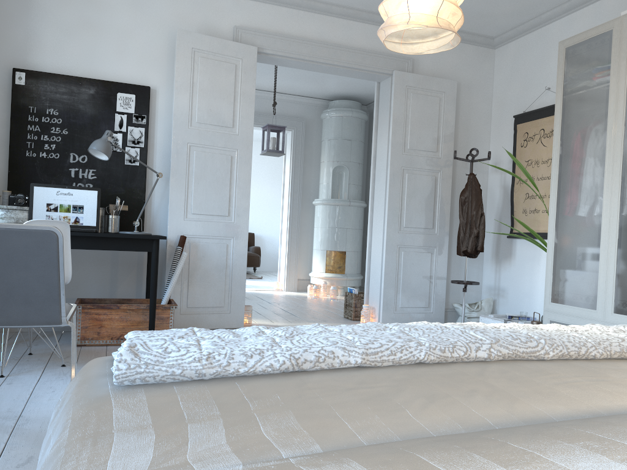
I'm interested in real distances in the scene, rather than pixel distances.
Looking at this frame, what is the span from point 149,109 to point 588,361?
379 cm

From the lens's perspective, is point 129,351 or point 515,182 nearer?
point 129,351

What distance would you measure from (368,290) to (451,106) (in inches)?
75.4

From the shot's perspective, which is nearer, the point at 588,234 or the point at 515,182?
the point at 515,182

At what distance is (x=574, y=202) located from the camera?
577 cm

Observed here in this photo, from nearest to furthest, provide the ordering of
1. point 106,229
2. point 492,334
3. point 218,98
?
point 492,334, point 106,229, point 218,98

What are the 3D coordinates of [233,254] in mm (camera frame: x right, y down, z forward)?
(-654, 76, 4443)

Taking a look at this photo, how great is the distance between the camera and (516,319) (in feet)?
14.8

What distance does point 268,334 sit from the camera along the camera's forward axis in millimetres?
1088

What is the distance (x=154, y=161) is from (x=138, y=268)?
33.9 inches

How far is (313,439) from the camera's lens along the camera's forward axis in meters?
0.69

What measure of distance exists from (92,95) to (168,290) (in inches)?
62.5

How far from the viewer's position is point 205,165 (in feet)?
14.1

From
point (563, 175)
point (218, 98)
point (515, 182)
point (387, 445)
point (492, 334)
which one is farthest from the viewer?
point (563, 175)

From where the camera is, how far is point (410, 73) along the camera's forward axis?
4.96 meters

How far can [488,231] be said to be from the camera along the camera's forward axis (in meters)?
5.35

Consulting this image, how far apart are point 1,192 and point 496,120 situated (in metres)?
4.36

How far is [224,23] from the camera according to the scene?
4.45m

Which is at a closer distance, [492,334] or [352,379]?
[352,379]

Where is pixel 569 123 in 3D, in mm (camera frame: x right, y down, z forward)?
(2883, -1373, 6123)

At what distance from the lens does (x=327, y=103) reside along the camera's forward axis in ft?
26.0

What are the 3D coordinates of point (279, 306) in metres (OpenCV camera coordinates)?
(-0.38, 0.70, 6.12)

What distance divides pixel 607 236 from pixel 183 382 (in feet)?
9.76
